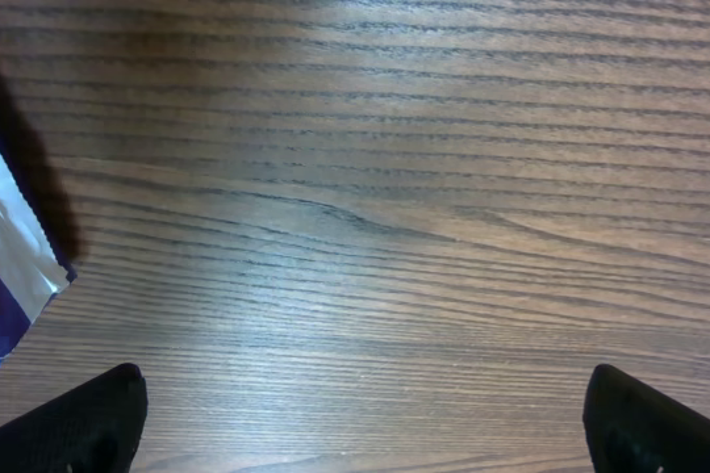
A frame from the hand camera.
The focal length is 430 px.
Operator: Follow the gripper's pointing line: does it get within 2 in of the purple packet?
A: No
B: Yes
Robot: A
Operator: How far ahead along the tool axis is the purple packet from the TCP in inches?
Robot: 1 in.
